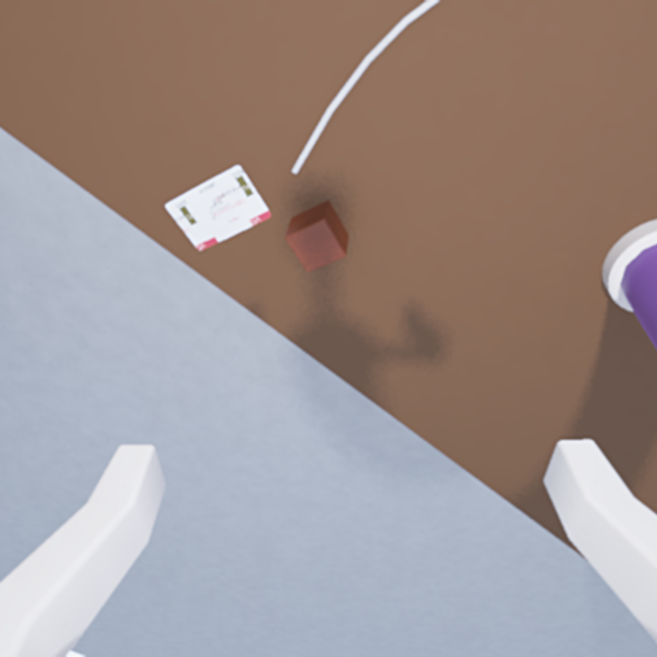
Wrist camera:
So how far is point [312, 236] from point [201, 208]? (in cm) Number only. 11.6
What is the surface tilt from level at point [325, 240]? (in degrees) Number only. 1
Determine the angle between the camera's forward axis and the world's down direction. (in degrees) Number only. 39
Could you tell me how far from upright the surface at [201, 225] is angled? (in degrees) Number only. 90
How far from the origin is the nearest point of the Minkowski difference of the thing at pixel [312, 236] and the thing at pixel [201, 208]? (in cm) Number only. 1.9
